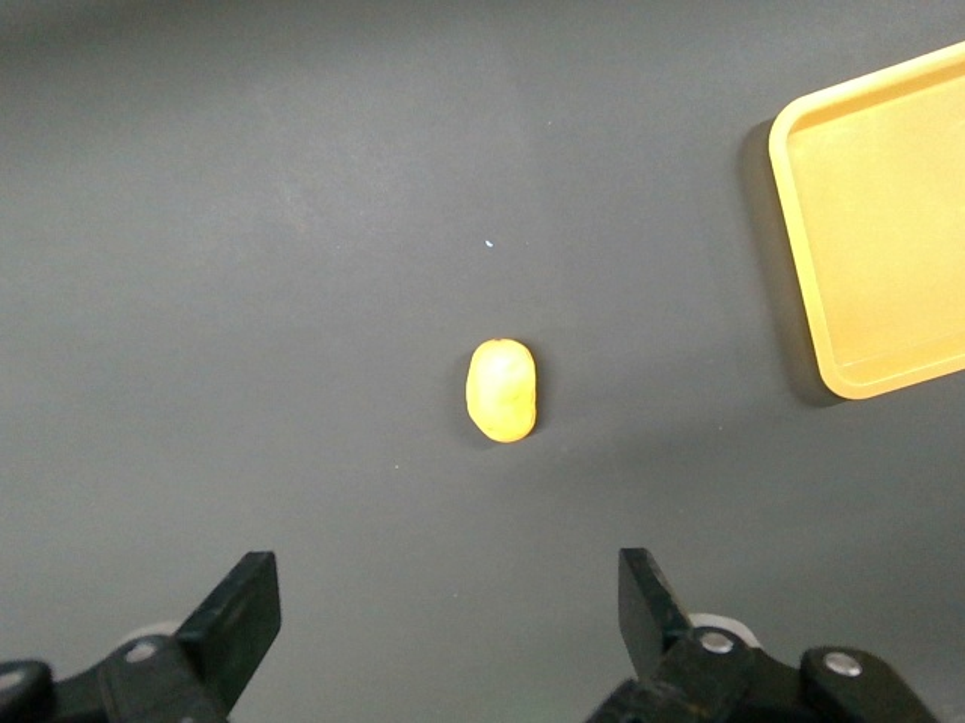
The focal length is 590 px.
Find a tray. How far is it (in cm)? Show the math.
Position in the image: (866, 149)
Opposite edges: (866, 76), (866, 396)
Span in the image = 396 - 76 = 320 px
Real span ≈ 26.7 cm
Distance from the camera = focal length * real span / span in the image = 590 * 26.7 / 320 = 49.2 cm
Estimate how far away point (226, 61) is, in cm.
49.9
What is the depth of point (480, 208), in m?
0.518
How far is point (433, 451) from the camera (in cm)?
55.7
